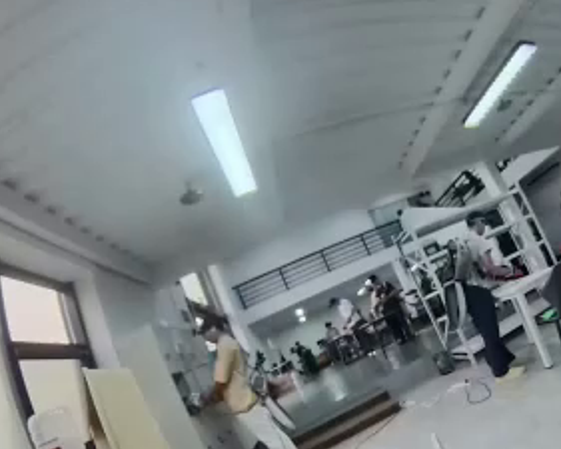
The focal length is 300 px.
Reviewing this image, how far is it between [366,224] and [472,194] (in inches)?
74.98

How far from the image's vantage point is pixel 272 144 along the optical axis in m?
2.973

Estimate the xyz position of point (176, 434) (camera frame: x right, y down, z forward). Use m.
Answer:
(-0.969, 1.632, 2.180)

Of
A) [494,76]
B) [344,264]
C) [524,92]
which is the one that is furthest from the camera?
[344,264]

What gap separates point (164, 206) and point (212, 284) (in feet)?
7.545

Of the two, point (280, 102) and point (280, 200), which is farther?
point (280, 200)

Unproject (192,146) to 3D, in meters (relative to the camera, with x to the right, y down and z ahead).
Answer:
(-0.722, -0.641, 2.642)

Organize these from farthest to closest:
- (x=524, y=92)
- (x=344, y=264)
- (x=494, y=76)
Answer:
(x=344, y=264)
(x=524, y=92)
(x=494, y=76)

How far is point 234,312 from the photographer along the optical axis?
493.3 cm

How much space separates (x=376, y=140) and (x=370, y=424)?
312.5cm

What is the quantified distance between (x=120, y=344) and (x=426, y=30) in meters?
3.602

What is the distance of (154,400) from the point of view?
2315 mm

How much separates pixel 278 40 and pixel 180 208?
185.7 centimetres

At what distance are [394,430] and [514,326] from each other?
6.409 feet

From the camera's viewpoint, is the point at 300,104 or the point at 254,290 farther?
the point at 254,290

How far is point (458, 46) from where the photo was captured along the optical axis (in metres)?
2.388

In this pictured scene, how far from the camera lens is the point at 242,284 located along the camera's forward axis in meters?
5.097

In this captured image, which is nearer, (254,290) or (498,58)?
(498,58)

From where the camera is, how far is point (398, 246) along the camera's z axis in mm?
3749

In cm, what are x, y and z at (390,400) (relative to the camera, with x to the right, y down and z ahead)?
(109.7, 184.7, 269.1)

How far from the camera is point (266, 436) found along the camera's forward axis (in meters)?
2.283

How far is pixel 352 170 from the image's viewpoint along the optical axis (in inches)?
151.89

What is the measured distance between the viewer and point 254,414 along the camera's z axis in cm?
237.4
